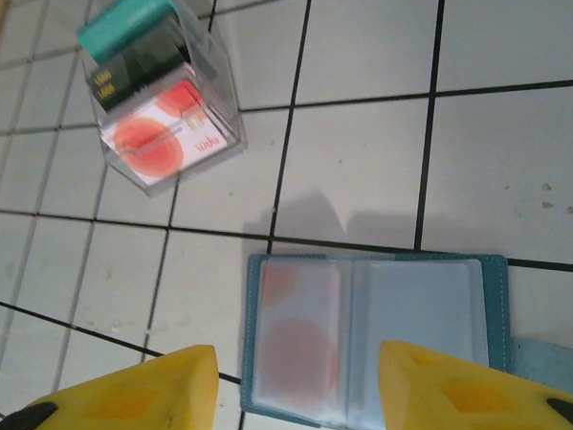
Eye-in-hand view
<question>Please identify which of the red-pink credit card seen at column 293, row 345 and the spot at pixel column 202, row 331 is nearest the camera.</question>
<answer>the red-pink credit card seen at column 293, row 345</answer>
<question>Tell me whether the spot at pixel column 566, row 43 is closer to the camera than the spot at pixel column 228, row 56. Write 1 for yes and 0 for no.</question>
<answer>1</answer>
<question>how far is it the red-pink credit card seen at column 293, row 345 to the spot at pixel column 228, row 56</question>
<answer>approximately 24.4 cm</answer>
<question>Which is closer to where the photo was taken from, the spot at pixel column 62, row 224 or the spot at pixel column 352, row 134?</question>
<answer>the spot at pixel column 352, row 134</answer>
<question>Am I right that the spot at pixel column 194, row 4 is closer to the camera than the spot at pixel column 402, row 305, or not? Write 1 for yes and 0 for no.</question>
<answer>0</answer>
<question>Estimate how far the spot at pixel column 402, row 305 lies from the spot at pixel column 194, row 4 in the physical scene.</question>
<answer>approximately 33.3 cm</answer>
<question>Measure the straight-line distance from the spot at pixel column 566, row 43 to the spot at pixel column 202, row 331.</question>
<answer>approximately 29.1 cm</answer>
